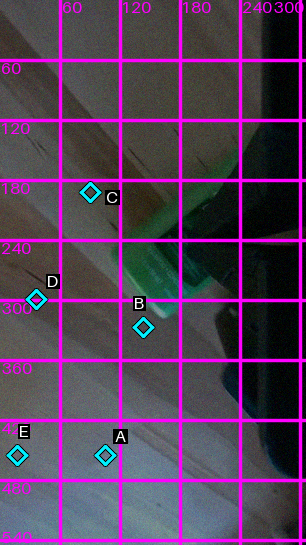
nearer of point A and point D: point D
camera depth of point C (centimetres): 12.2
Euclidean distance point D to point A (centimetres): 10.0
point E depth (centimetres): 14.8
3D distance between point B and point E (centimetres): 9.7
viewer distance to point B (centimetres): 14.3
